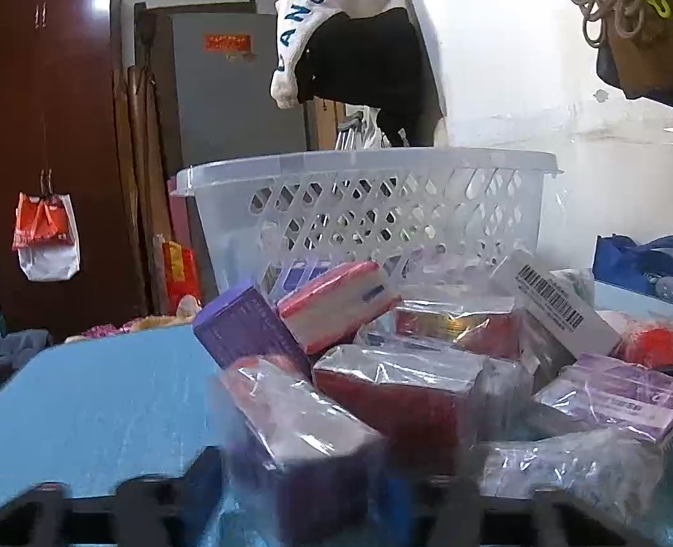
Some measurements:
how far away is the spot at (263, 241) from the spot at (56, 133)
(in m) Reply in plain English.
Estimated: 2.33 m.
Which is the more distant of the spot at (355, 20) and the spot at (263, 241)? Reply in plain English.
The spot at (355, 20), by depth.
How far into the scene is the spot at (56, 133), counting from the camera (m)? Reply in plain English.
2.05 m from the camera.
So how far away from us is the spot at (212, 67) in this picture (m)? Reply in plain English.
Looks like 2.54 m.
